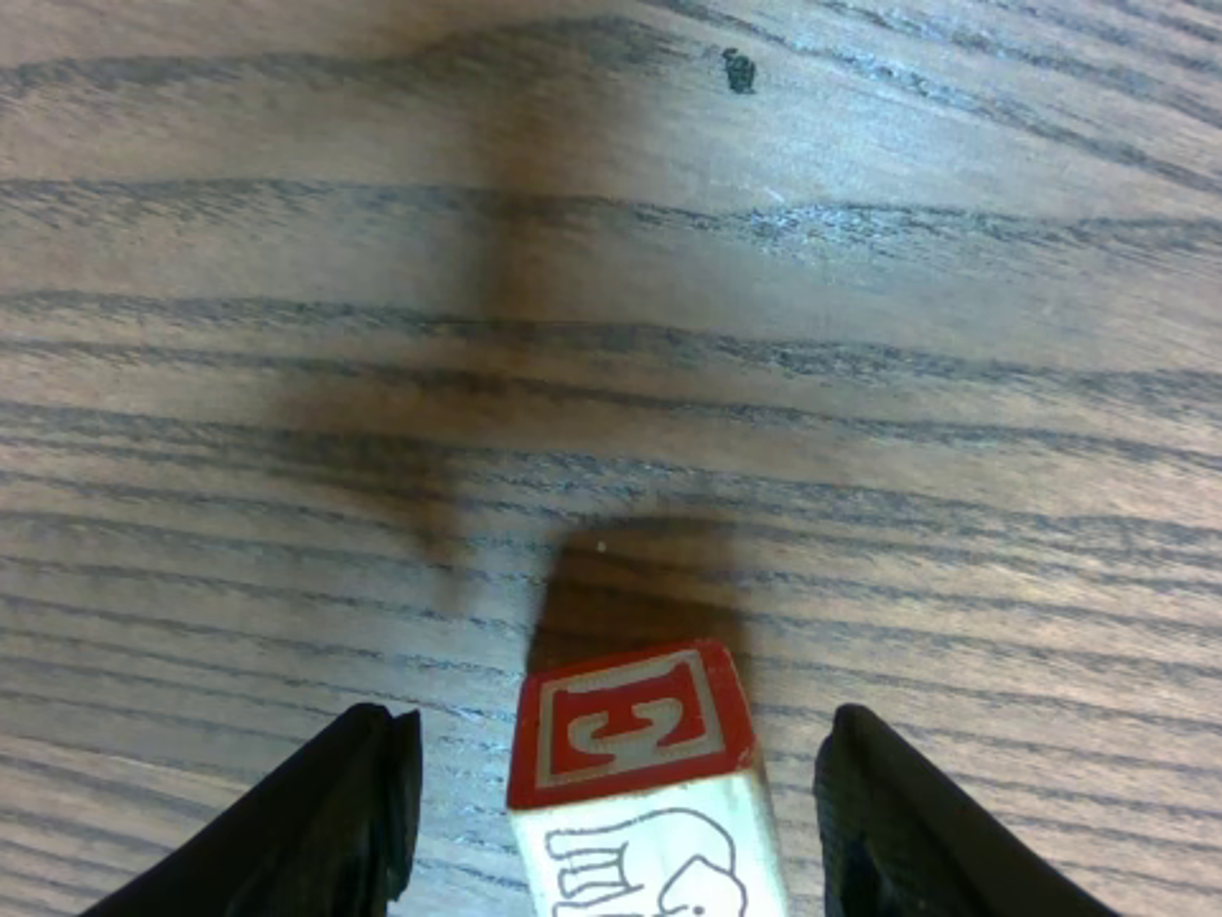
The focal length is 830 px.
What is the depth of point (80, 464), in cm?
11.2
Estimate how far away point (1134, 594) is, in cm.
11.7
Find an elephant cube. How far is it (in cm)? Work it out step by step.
Location: (642, 816)
Edge pixels: (513, 819), (759, 774)
Size in the image = sqrt((759 - 513)**2 + (819 - 774)**2) = 250 px
Physical size ~ 2.8 cm
Distance = focal length * physical size / size in the image = 830 * 2.8 / 250 = 9.3 cm
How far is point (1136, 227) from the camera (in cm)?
10.3
